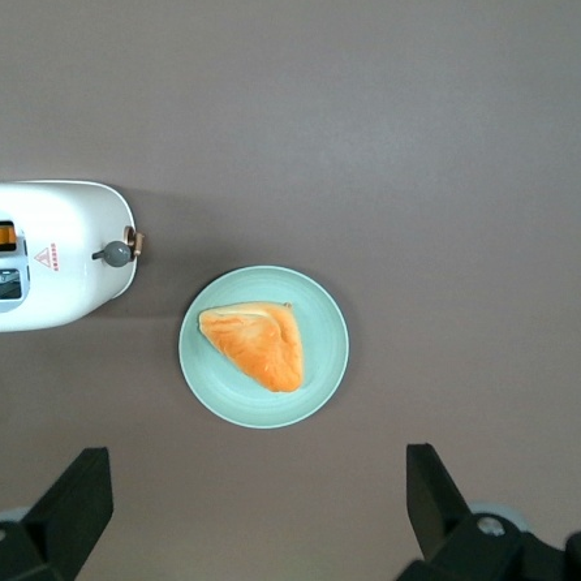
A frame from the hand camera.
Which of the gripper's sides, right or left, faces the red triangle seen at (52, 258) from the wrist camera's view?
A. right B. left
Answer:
B
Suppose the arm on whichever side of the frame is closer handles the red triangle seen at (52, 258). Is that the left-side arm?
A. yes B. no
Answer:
A
